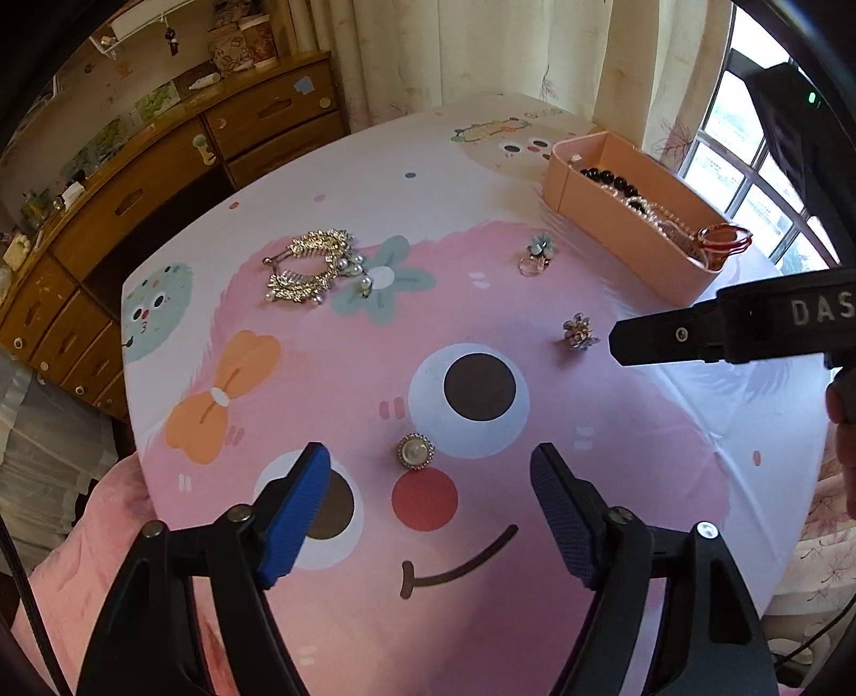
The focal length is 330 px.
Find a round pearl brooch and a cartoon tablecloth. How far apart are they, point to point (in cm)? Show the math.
Round pearl brooch: at (415, 451), depth: about 17.1 cm
Cartoon tablecloth: at (482, 589), depth: about 13.7 cm
Offset across the image: about 7.7 cm
Depth offset = 17.1 - 13.7 = 3.4 cm
Distance = sqrt(offset across the image^2 + depth offset^2) = sqrt(7.7^2 + 3.4^2) = 8.4 cm
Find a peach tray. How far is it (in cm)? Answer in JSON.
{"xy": [616, 236], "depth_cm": 21.5}
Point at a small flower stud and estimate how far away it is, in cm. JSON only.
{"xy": [579, 332], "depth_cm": 18.5}
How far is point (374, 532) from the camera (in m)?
0.154
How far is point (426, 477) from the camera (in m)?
0.166
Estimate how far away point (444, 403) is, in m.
0.183
